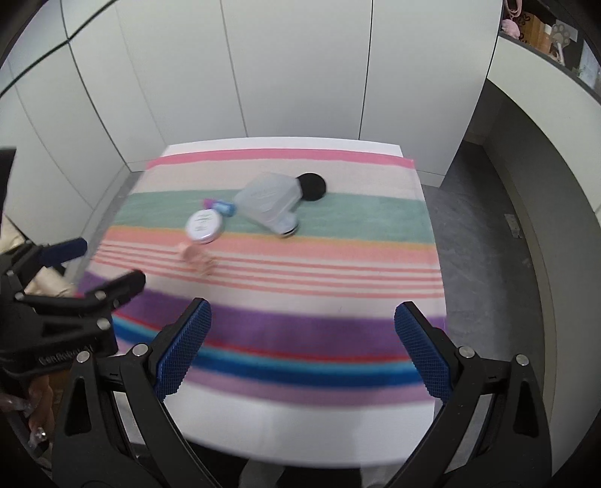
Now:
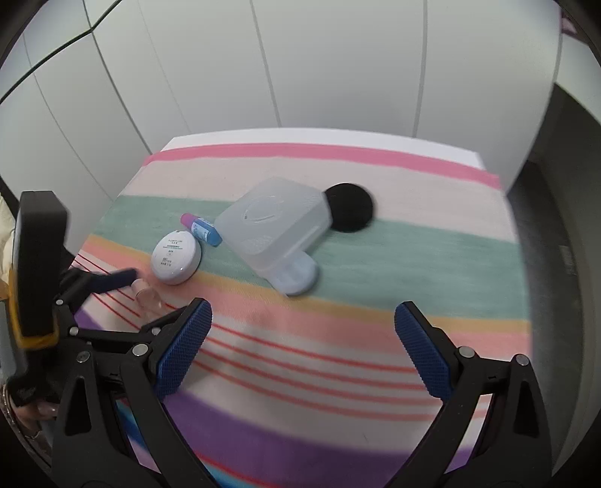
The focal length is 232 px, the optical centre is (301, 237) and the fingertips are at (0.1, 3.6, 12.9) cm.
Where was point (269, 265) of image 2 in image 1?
[271, 218]
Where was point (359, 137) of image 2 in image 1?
[315, 142]
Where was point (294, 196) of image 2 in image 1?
[279, 182]
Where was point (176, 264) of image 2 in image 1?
[209, 229]
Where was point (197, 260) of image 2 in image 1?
[222, 225]
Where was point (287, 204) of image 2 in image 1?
[276, 187]
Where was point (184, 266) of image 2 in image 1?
[215, 229]
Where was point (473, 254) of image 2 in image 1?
[391, 208]
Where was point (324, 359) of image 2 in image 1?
[306, 266]
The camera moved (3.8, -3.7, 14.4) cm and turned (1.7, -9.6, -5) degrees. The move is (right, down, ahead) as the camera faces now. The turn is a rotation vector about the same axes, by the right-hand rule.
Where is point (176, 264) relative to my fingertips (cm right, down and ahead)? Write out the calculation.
Match in image 1: (209, 229)
Lens distortion: too large to triangulate
Depth ≈ 19.1 cm
Right of the camera ≈ -11.5 cm
Down from the camera ≈ 2.5 cm
Offset = (right, down, depth) - fingertips = (-11.5, 2.5, 19.1) - (0.1, 3.6, 12.9) = (-11.6, -1.1, 6.2) cm
Is that point where the fingertips would close? no
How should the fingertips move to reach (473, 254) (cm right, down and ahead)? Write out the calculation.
Match in image 1: (391, 208)
Lens distortion: too large to triangulate
Depth ≈ 17.2 cm
Right of the camera ≈ 16.0 cm
Down from the camera ≈ 1.6 cm
Offset = (right, down, depth) - fingertips = (16.0, 1.6, 17.2) - (0.1, 3.6, 12.9) = (15.9, -2.0, 4.3) cm
Is that point where the fingertips would close? no
